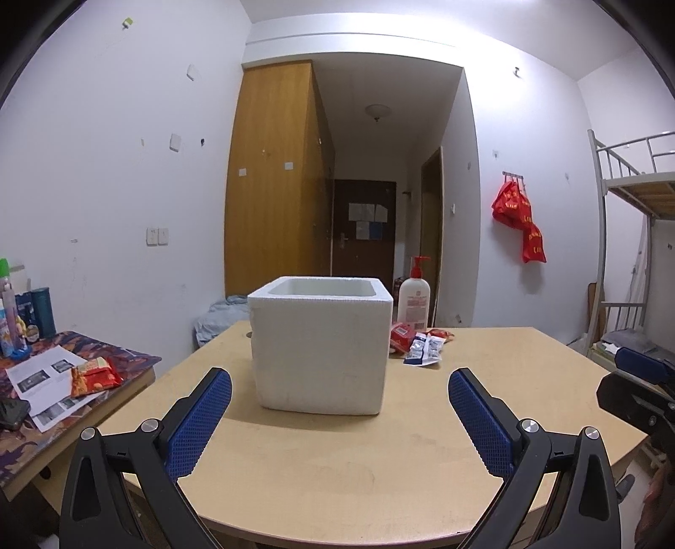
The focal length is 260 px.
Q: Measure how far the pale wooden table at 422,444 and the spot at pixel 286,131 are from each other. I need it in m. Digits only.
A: 2.01
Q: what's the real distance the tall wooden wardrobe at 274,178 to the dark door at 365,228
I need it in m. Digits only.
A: 2.67
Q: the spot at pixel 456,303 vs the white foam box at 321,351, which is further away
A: spot at pixel 456,303
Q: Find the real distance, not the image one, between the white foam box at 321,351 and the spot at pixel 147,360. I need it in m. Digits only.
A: 0.39
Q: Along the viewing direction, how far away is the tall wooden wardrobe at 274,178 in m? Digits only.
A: 1.70
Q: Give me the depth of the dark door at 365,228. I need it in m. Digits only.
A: 4.21
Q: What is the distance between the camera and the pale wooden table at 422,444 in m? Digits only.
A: 0.26
